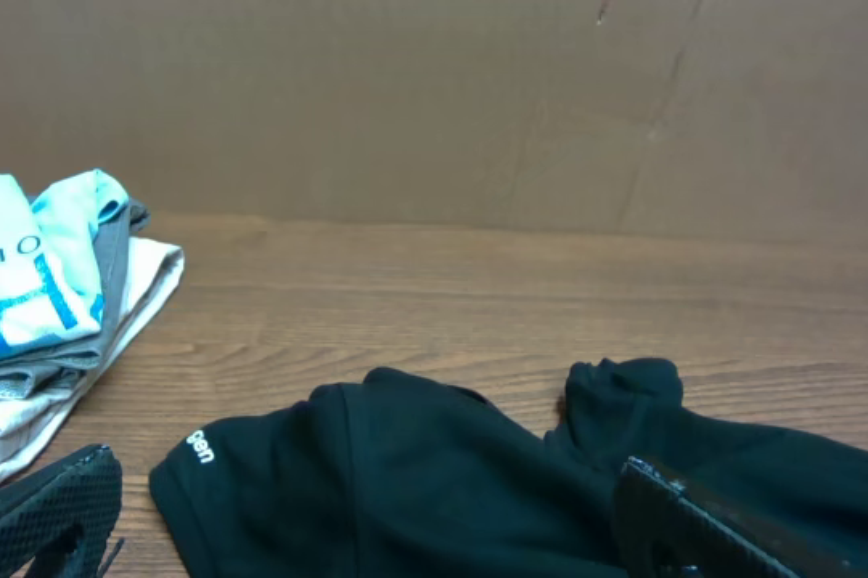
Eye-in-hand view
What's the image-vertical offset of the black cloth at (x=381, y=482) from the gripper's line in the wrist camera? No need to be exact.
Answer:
91 mm down
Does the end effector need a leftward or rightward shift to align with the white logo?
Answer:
left
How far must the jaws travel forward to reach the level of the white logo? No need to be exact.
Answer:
144 mm
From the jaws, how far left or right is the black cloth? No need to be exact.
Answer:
5 mm right
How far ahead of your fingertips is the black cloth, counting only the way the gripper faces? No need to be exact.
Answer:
85 mm
